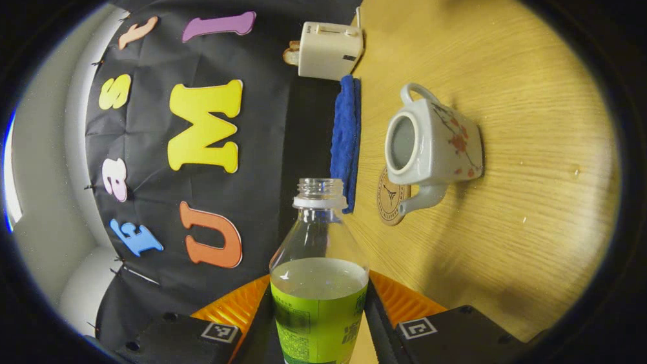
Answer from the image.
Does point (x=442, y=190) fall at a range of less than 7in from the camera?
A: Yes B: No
A
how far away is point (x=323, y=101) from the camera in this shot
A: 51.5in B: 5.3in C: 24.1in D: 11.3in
C
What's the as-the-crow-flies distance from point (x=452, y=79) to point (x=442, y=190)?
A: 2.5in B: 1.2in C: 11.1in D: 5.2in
D
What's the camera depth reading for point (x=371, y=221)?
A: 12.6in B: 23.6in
A
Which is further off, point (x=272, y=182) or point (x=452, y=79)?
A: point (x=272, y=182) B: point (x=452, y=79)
A
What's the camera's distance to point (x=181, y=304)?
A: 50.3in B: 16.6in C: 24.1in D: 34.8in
C
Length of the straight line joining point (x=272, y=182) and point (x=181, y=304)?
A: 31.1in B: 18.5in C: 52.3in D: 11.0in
A
